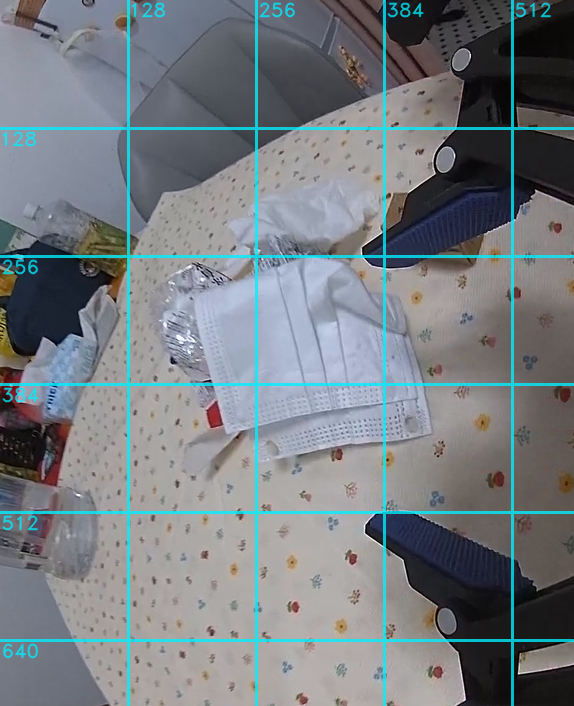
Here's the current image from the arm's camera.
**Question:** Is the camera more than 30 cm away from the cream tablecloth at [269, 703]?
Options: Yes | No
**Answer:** No

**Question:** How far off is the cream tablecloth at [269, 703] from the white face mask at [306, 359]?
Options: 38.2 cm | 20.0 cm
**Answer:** 20.0 cm

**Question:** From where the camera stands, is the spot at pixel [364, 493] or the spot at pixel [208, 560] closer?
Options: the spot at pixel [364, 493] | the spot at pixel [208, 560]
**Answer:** the spot at pixel [364, 493]

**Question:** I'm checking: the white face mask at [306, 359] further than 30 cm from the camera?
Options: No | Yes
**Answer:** No

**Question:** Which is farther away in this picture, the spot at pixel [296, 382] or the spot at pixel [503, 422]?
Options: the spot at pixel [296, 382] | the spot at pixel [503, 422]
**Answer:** the spot at pixel [296, 382]

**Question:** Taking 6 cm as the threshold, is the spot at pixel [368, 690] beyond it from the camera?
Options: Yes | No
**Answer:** Yes

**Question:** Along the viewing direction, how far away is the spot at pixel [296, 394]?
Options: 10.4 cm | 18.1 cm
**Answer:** 18.1 cm

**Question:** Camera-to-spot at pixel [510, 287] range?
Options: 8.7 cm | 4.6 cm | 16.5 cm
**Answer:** 16.5 cm

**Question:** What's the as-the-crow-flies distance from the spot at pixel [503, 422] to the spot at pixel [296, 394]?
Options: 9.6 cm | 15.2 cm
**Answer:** 9.6 cm

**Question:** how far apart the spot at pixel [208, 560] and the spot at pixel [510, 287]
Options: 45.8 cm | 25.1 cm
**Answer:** 25.1 cm

